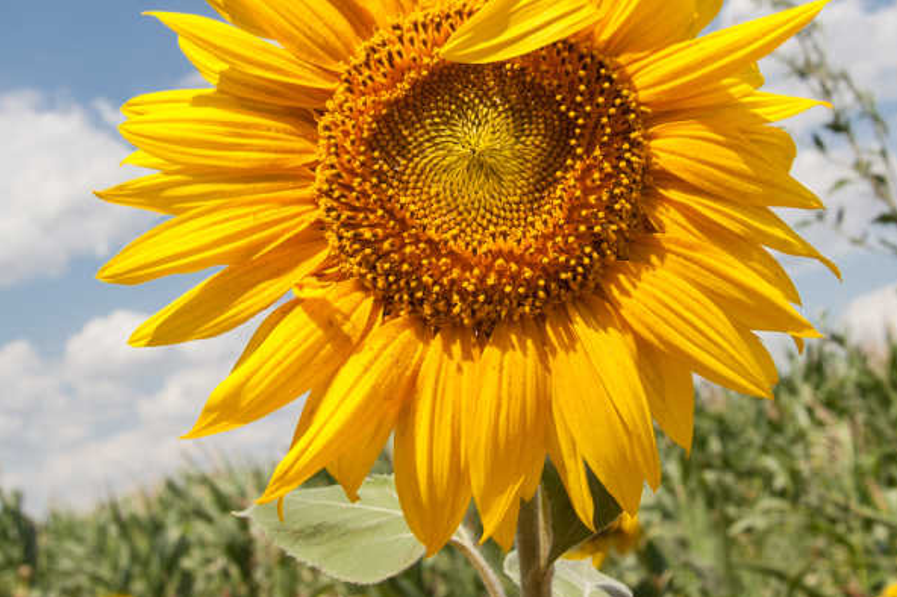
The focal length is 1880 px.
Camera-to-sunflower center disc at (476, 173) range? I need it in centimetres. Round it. The depth is 54 centimeters.
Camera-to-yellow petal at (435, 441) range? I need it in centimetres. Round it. The depth is 52 centimeters.
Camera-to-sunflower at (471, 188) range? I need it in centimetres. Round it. The depth is 54 centimeters.
